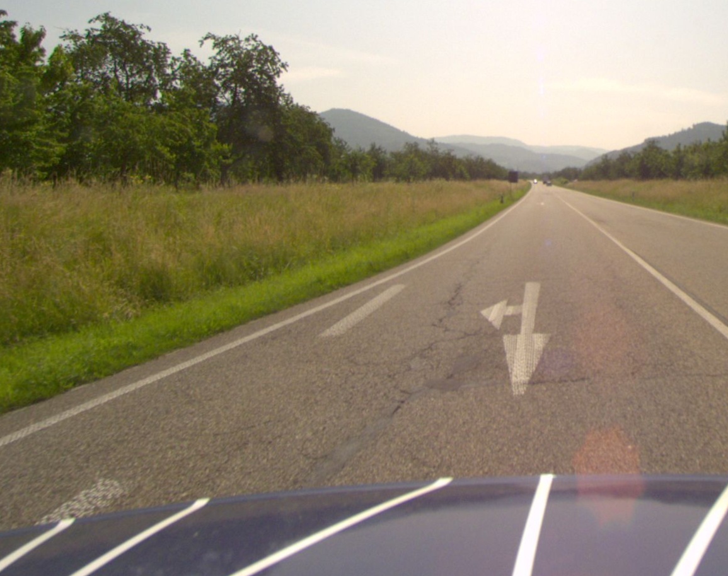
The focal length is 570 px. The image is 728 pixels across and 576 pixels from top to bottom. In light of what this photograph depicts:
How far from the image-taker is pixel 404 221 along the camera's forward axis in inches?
806

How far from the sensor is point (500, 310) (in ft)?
24.9

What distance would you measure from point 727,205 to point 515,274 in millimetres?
18507

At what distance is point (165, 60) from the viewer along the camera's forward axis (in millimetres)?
40532

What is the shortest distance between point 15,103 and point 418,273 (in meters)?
12.5

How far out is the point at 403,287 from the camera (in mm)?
9881

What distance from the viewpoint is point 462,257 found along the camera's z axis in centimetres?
1330

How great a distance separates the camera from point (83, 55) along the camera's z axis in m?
38.5

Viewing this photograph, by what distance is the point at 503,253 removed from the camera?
13185 millimetres

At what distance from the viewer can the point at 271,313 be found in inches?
332

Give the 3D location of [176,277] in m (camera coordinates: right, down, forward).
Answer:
(-2.53, -0.23, 9.85)

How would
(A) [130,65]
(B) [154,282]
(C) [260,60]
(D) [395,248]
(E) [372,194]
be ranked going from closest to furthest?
(B) [154,282] < (D) [395,248] < (E) [372,194] < (C) [260,60] < (A) [130,65]

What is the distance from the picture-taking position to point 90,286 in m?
8.29

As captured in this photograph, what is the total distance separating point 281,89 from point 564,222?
22123 mm

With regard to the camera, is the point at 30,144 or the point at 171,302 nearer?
the point at 171,302

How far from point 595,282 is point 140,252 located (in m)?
6.87

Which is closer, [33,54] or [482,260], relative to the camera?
[482,260]

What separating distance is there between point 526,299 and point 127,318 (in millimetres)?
5143

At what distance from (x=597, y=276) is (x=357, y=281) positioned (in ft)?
13.9

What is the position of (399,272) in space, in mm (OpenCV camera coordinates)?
(797, -307, 11642)

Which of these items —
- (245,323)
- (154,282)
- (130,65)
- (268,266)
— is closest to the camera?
(245,323)

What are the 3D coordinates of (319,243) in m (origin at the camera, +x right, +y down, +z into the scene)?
(-0.82, -1.04, 13.79)

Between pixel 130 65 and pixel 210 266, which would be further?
pixel 130 65
